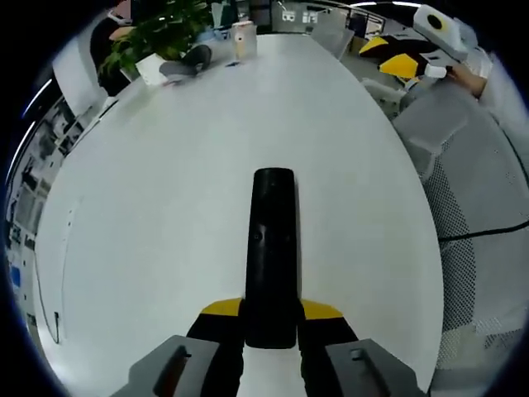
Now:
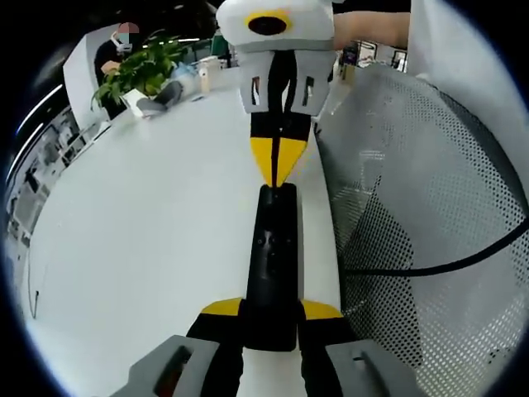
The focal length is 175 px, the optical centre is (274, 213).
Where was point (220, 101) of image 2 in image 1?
[266, 67]
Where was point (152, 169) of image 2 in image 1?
[223, 139]
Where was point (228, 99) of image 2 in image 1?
[275, 67]
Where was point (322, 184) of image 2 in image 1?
[415, 173]
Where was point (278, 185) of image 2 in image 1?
moved
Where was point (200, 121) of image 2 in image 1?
[259, 87]
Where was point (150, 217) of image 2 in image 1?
hidden
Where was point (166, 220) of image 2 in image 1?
hidden
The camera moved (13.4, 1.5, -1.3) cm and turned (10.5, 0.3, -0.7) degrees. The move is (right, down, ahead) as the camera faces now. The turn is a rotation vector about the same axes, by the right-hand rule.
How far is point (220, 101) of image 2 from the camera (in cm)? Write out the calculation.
In image 1: (266, 67)
Lens distortion: too large to triangulate
Depth ≈ 40.2 cm
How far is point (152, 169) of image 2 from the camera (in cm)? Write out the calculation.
In image 1: (223, 139)
Lens distortion: too large to triangulate
Depth ≈ 22.7 cm
